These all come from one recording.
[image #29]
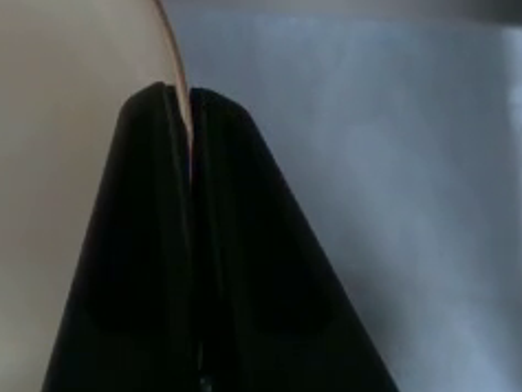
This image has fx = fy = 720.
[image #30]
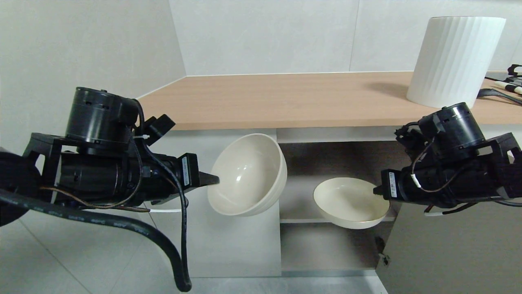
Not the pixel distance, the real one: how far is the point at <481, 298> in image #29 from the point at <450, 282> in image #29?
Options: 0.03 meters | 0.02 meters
0.03 meters

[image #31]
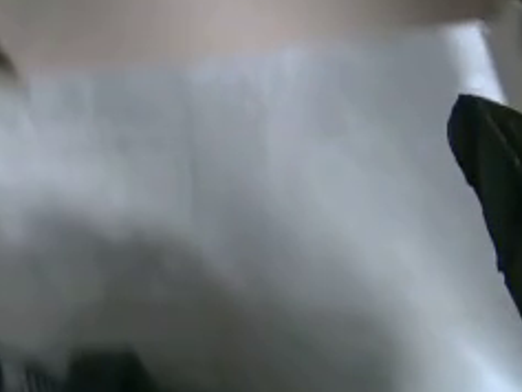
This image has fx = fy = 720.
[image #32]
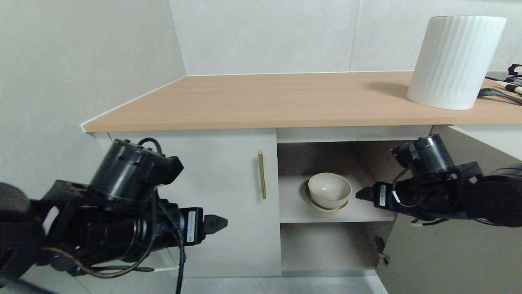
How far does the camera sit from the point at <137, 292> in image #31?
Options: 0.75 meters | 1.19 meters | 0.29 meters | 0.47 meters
0.75 meters

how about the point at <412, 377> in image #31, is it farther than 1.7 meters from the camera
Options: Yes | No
No

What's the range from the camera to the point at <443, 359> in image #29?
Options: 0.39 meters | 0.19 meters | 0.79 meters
0.79 meters

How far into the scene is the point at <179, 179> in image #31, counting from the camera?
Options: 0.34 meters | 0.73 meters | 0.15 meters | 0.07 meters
0.73 meters

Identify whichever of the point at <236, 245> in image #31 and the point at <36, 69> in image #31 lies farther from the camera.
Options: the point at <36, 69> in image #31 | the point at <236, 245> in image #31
the point at <236, 245> in image #31

